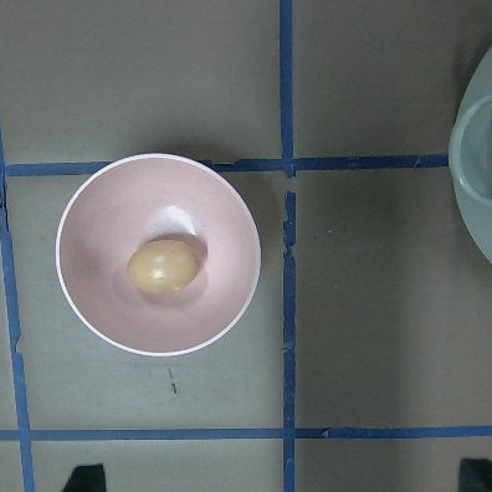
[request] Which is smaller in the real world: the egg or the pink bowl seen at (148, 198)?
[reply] the egg
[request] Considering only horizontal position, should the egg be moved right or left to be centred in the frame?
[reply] right
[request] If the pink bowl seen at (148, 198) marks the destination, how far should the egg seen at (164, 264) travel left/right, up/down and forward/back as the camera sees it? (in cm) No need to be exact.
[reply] left: 2 centimeters / up: 5 centimeters / forward: 2 centimeters
